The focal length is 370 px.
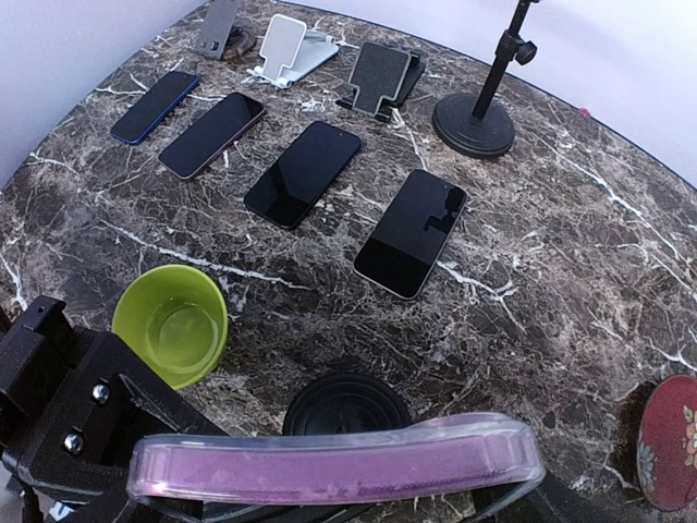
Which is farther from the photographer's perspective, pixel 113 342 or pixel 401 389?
pixel 401 389

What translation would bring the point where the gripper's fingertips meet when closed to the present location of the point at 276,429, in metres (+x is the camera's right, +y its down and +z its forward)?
(-0.055, 0.096, 0.211)

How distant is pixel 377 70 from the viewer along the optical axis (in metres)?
0.424

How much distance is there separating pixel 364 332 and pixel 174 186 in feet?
0.920

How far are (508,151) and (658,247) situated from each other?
9.97 inches

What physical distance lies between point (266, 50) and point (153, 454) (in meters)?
0.531

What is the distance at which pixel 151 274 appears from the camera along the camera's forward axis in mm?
313

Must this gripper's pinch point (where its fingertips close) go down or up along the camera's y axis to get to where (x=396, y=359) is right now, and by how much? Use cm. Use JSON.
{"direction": "down", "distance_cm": 3.6}

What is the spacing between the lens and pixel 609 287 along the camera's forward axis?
356 mm

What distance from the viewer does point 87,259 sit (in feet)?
1.235

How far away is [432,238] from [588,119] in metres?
0.373

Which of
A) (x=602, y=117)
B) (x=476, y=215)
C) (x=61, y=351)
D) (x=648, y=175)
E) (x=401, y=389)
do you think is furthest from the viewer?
(x=602, y=117)

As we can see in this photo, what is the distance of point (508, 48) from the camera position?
0.321m

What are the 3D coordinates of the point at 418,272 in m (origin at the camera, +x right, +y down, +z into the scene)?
(0.078, 0.010, 0.358)

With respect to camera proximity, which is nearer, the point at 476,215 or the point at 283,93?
the point at 476,215

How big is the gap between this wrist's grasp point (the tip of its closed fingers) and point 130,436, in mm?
87

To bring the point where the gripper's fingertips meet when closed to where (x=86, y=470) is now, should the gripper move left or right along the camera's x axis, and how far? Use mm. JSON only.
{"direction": "left", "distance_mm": 79}

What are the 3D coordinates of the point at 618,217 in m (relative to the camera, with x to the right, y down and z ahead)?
(0.369, -0.059, 0.395)

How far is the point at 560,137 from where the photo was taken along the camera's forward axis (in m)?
0.449

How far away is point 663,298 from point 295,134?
518 millimetres

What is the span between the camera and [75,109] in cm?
49.7

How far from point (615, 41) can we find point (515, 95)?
0.188 metres

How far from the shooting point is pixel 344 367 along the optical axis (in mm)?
329

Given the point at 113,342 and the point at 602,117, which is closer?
the point at 113,342

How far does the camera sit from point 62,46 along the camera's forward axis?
44.5cm

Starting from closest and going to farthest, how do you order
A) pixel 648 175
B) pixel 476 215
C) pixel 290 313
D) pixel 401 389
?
pixel 401 389, pixel 290 313, pixel 476 215, pixel 648 175

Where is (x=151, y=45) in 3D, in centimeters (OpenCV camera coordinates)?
(-35.1, -40.9, 56.1)
